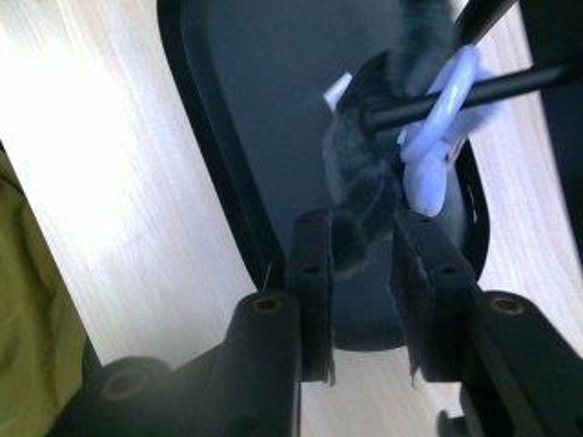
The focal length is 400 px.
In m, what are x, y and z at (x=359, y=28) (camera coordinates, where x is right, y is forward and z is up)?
(0.044, 0.249, 0.122)

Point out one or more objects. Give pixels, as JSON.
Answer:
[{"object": "rack peg", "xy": [478, 90]}]

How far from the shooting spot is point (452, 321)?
2.82 inches

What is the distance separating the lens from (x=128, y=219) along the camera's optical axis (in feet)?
0.978

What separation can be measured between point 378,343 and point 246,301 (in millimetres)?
223

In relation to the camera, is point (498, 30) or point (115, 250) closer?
point (498, 30)

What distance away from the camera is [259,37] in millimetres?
262

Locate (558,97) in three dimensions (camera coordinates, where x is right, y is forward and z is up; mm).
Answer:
(54, 75, 25)

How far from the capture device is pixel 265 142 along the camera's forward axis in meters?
0.271

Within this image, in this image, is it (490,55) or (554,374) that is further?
(490,55)

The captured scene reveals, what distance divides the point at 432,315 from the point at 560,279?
23.9 centimetres

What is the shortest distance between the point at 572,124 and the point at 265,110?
213mm

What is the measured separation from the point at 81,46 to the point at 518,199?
315mm

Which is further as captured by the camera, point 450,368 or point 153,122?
point 153,122

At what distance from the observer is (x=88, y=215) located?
0.995 feet

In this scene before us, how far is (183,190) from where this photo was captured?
0.941ft

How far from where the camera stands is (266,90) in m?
0.265

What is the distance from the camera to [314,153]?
0.265 m
